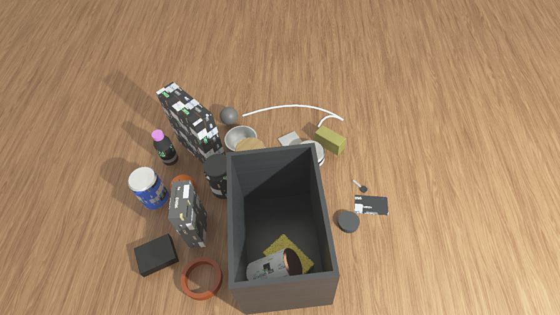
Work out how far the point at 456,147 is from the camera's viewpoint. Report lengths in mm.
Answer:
1056
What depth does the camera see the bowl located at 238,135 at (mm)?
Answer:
1116
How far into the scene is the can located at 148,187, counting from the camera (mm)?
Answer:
912
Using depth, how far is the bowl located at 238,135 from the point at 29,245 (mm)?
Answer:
629
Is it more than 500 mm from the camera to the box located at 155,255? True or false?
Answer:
True.
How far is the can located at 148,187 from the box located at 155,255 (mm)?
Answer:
167
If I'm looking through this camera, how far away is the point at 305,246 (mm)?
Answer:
910
